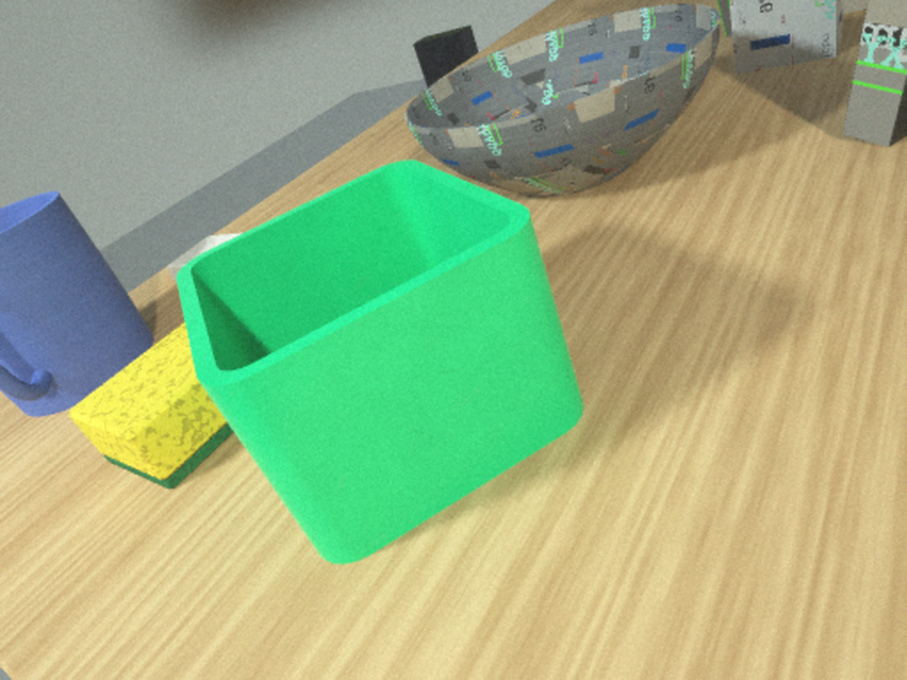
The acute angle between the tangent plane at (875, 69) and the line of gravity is 0°.
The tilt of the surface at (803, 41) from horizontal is 90°.
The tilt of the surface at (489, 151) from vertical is 22°.
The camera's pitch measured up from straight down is 58°.
